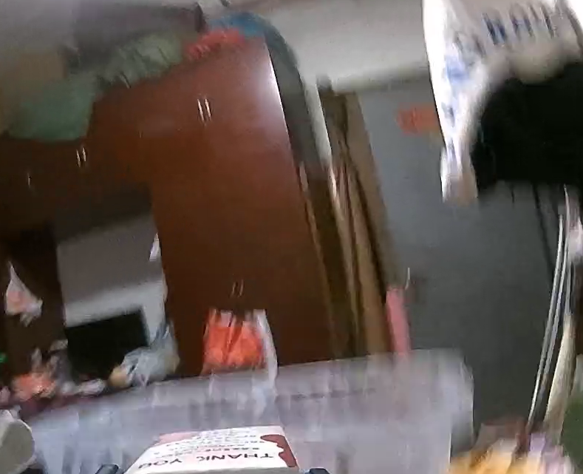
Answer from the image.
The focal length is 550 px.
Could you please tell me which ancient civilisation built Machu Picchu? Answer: Machu Picchu was built by the Inca civilisation.
Depth reading at the spot at pixel column 521, row 411? Round it. Answer: around 2.5 m
Determine whether the spot at pixel column 16, row 342 is positioned at a distance of less than 1.2 m from the camera. (yes/no) Answer: no
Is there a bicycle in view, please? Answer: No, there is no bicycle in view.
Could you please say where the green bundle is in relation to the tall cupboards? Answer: On top of the cupboards
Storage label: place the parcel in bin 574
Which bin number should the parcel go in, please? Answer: Bin 574
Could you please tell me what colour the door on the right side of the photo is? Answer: The door is grey.
Where along the depth axis is the spot at pixel column 377, row 117, counting from the camera? Round it. Answer: around 2.9 m
How far from the camera would you say the brown wardrobe at column 222, row 209 is? Round it. Answer: around 2.7 m
